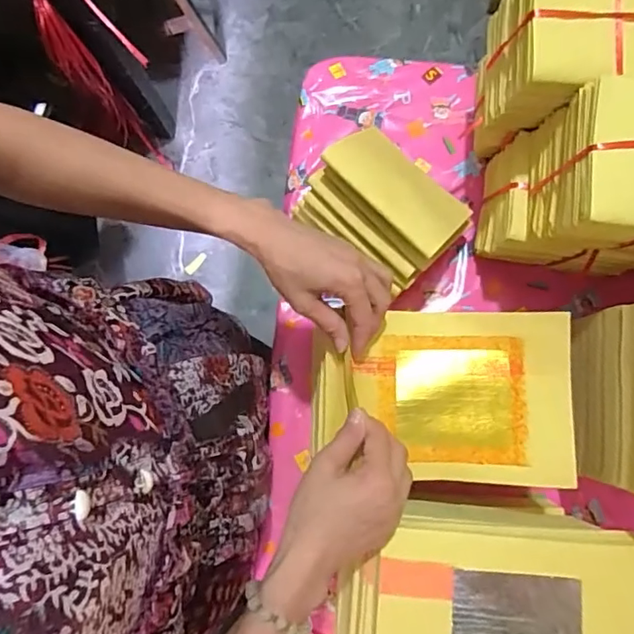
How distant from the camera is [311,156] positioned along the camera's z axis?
0.66 metres

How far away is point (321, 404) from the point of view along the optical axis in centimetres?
50.7

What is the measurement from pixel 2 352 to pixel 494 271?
556 mm

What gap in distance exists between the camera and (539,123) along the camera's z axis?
509 millimetres

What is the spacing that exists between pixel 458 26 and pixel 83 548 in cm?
161.5

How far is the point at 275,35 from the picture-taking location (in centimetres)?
150.0

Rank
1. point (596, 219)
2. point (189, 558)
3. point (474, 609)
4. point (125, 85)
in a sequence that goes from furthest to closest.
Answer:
point (125, 85) > point (474, 609) > point (596, 219) > point (189, 558)

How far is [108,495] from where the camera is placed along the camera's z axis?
0.27 meters

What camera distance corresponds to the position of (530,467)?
0.48m

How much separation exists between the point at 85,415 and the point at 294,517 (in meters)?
0.19

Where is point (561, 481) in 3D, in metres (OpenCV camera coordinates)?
(0.220, 0.147, 0.475)

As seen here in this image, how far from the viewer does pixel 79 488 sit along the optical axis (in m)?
0.25

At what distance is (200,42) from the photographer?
142.9 centimetres

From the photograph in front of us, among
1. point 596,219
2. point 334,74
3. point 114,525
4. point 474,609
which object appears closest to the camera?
point 114,525

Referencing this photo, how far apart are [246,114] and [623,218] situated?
1246 mm

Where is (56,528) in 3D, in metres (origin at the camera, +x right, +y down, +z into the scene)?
(-0.112, 0.090, 0.239)

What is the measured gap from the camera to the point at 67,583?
0.23m

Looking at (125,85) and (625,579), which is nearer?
(625,579)

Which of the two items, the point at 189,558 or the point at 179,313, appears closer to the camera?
the point at 189,558

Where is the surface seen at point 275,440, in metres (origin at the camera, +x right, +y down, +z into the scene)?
(-0.047, 0.141, 0.624)

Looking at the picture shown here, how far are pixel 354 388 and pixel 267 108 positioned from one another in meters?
1.17

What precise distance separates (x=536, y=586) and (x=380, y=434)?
17.4cm
